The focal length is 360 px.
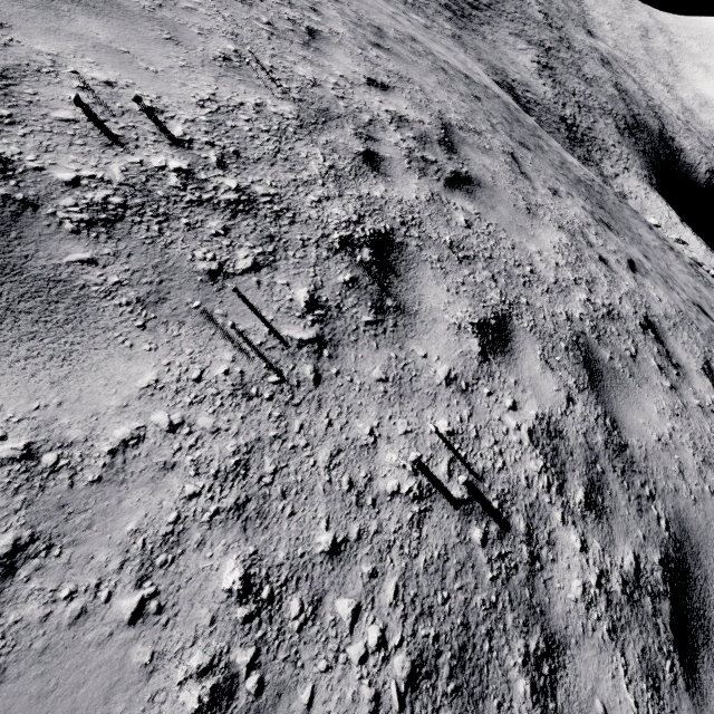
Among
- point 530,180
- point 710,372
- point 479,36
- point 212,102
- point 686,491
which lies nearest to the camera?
point 212,102

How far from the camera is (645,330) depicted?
4.38 metres

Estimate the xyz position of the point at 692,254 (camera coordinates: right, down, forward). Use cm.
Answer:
(1841, -561, 1961)

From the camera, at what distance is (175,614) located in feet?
3.47

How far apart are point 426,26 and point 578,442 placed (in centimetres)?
2517

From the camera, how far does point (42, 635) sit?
92 centimetres

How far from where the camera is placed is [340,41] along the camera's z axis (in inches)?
200

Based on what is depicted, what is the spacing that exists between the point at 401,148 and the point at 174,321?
337 centimetres

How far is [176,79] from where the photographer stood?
2494 mm

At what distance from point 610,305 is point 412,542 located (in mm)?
4182

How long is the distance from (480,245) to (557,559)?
2627 mm

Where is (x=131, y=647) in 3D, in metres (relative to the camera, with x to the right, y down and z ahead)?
(-0.62, 0.80, 0.98)

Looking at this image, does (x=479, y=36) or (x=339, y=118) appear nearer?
(x=339, y=118)

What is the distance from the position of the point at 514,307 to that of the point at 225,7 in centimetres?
424

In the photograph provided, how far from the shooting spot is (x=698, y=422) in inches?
144

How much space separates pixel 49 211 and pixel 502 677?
2.66 metres

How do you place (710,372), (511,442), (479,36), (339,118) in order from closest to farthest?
(511,442)
(339,118)
(710,372)
(479,36)

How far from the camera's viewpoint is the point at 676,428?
333 centimetres

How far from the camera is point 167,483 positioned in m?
1.22

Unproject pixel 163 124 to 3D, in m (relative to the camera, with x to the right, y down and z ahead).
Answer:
(-1.16, -1.40, 2.15)

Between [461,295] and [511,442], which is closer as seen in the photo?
[511,442]

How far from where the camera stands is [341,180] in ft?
9.26

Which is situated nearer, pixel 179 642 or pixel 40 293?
pixel 179 642
